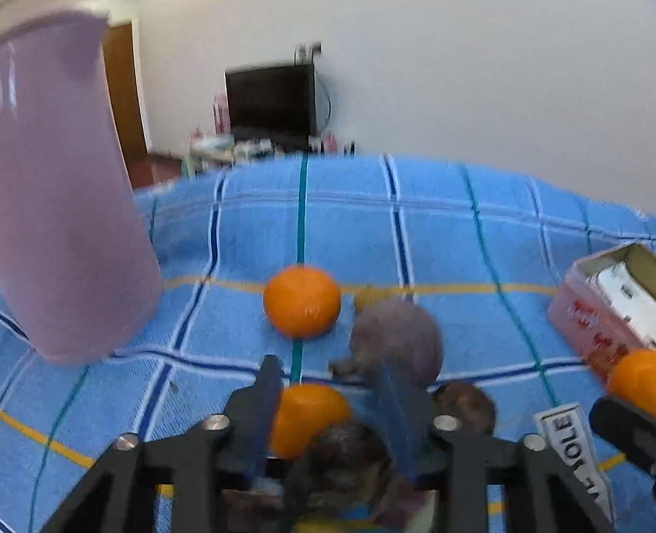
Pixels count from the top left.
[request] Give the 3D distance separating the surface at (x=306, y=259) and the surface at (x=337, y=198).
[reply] 62 millimeters.
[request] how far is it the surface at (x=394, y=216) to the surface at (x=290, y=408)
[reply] 182 millimeters.
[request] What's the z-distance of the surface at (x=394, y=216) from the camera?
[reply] 252 millimeters.
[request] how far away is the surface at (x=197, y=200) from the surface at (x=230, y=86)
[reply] 1966 millimeters.
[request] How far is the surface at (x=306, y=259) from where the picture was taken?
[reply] 234 millimeters.
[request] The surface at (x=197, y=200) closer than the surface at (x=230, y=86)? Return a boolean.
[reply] True
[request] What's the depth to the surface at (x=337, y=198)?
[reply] 257 millimeters.
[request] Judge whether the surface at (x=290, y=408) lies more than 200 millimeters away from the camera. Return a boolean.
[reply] False
